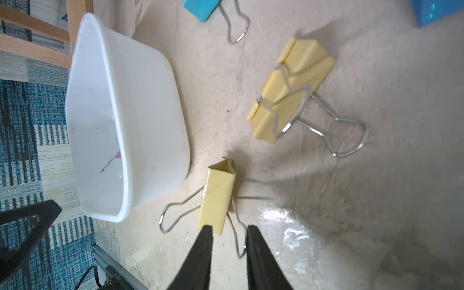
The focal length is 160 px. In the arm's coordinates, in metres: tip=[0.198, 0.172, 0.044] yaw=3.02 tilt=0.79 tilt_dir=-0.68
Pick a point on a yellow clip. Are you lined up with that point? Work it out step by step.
Yellow clip: pixel (217, 198)
Going straight down, the gripper lands at: (261, 213)
Gap right in the picture: about -0.020 m
Gap up in the picture: about 0.014 m
Picture right, in the arm's axes = (cos(yaw), sin(yaw)) = (cos(3.02), sin(3.02)) = (-0.993, 0.121)
Picture up, in the arm's axes = (-sin(yaw), cos(yaw)) = (-0.121, -0.993)
Move = gap right * picture right + gap up * picture up = -0.020 * (-0.993, 0.121) + 0.014 * (-0.121, -0.993) = (0.018, -0.016) m
Target = tip + move = (0.198, 0.172) + (0.018, -0.016) = (0.216, 0.156) m
Distance to move = sqrt(0.018^2 + (-0.016)^2) = 0.024 m
Lined up (within 0.02 m)? 0.024 >= 0.02, so no
